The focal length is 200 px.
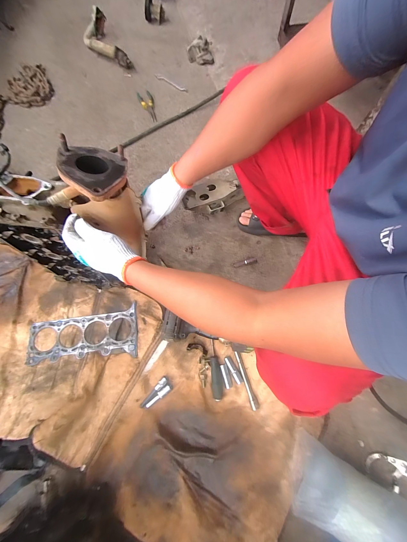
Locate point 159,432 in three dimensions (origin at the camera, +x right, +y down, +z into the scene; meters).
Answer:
(-0.116, 0.430, 0.535)

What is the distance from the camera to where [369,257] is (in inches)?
9.66

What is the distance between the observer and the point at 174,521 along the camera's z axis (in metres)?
0.462

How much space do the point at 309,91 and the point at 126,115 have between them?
968 millimetres

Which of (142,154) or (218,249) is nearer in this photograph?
(218,249)

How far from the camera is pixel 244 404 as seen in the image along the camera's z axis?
56.8 centimetres

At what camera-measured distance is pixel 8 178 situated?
401 millimetres

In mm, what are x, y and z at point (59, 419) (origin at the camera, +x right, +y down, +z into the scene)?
(-358, 368, 499)

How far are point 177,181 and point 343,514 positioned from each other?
0.772 metres

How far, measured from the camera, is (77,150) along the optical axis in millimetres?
356

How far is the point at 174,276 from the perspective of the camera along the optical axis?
0.979 feet

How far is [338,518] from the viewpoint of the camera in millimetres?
422

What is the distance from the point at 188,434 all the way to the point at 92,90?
1.518 metres

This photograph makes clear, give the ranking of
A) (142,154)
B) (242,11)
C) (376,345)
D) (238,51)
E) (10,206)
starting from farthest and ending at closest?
1. (242,11)
2. (238,51)
3. (142,154)
4. (10,206)
5. (376,345)

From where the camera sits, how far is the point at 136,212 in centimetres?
43.9

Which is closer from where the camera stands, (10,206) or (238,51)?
(10,206)

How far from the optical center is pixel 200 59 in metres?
1.053

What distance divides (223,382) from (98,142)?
107.8 cm

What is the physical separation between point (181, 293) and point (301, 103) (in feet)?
1.051

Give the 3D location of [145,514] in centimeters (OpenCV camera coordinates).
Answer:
(-13.5, 56.9, 46.9)

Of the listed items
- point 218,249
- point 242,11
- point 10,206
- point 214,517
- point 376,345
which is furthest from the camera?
point 242,11

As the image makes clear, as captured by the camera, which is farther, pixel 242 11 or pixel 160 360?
pixel 242 11

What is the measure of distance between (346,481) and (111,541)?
540 mm
